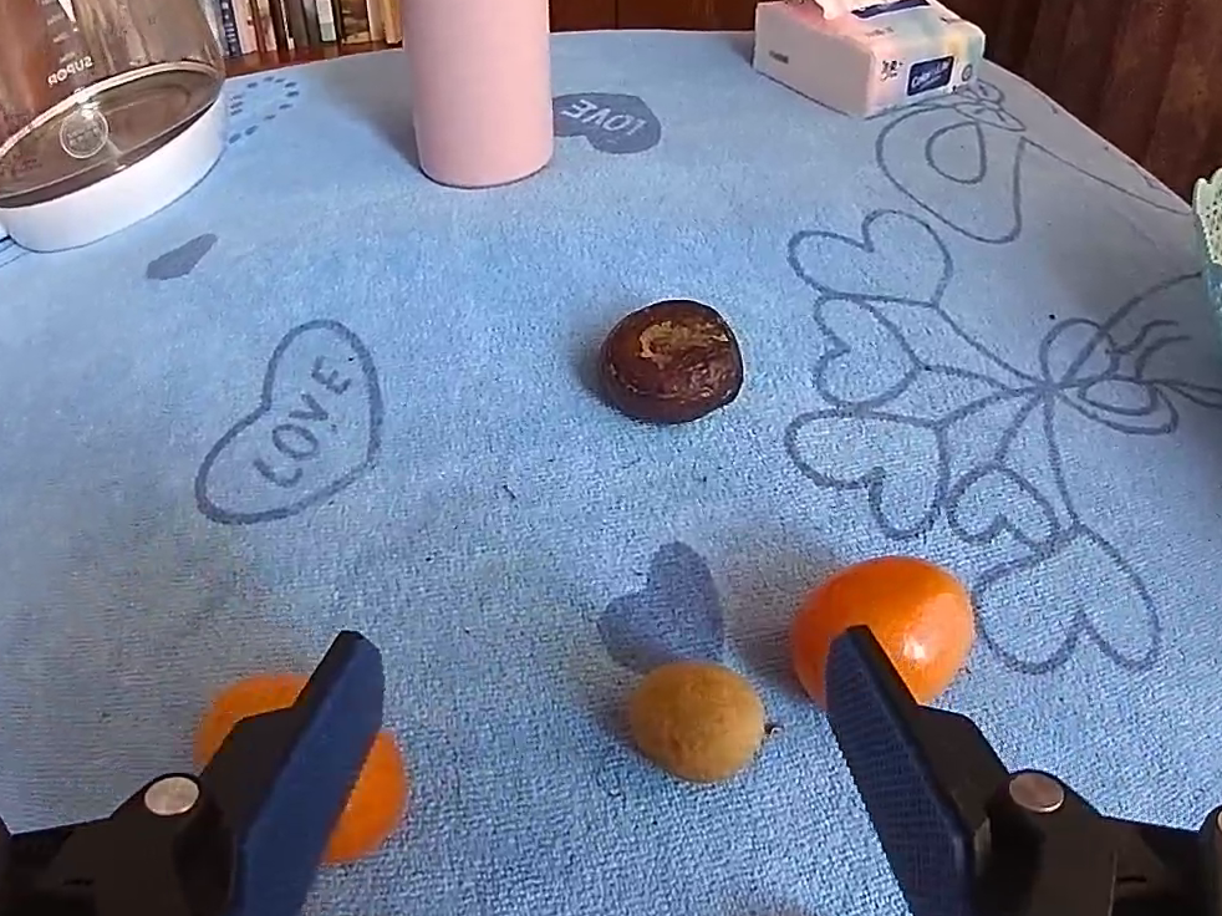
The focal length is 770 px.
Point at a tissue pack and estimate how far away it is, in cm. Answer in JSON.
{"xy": [867, 55], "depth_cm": 35.4}
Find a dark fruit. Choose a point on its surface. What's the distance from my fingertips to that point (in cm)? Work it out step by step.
Where the fingertips would meet: pixel (602, 638), depth ~ 13.1 cm
Dark fruit: pixel (675, 362), depth ~ 21.4 cm
Forward = object depth - fingertip depth = 21.4 - 13.1 = 8.3 cm
Right of the fingertips ~ 2.0 cm
Down from the fingertips ~ -5.6 cm
Straight-line distance = sqrt(forward**2 + right**2 + down**2) = sqrt(8.3**2 + 2.0**2 + (-5.6)**2) = 10.2 cm
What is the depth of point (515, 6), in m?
0.271
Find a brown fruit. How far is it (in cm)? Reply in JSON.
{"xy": [696, 721], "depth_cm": 14.2}
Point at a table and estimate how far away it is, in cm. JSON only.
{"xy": [27, 490], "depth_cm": 19.5}
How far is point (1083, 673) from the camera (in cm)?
16.3
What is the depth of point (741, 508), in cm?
20.3
